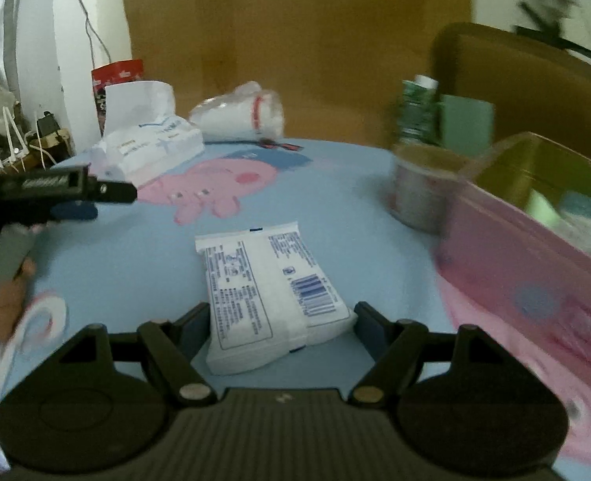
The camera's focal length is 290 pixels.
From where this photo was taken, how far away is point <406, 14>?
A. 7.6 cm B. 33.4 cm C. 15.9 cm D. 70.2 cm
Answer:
B
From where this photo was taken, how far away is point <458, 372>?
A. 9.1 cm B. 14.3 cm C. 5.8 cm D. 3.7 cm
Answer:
C
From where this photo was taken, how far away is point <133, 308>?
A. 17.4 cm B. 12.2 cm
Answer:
A
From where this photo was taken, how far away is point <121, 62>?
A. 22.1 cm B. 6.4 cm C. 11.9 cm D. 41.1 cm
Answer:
D
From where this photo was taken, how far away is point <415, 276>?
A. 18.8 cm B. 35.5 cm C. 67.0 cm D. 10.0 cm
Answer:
A
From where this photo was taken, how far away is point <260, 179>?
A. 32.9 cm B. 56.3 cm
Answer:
A
